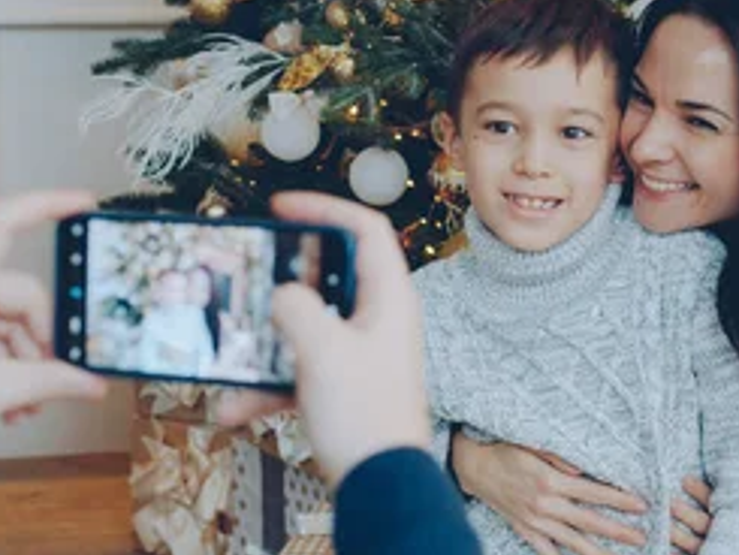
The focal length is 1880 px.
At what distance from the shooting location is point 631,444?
164 cm

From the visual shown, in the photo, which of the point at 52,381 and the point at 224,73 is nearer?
the point at 52,381

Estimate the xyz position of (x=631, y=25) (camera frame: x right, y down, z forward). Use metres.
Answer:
(0.26, -0.25, 1.88)

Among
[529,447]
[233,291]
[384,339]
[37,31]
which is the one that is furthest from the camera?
[37,31]

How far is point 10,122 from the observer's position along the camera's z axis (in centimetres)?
352

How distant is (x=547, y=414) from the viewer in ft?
5.45

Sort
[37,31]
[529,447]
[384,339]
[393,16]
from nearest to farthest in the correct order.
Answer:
[384,339]
[529,447]
[393,16]
[37,31]

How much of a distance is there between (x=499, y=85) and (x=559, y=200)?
0.38 ft

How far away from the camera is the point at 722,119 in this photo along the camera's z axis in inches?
66.5

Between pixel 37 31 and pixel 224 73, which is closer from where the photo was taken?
pixel 224 73

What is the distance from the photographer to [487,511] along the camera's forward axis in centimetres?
170

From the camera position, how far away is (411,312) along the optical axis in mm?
787

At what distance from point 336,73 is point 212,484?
796 mm

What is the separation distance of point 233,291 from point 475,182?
0.80 m

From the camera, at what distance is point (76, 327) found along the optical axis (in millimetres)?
930

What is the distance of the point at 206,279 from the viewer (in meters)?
0.94

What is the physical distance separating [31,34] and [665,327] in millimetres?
2129

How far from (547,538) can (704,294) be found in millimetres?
255

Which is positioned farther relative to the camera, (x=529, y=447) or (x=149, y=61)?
(x=149, y=61)

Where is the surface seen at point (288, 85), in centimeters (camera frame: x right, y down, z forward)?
(-10, -25, 240)

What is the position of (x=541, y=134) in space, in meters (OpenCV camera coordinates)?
(0.15, -0.13, 1.68)

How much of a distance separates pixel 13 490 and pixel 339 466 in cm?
280

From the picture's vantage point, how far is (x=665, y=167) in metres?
1.70
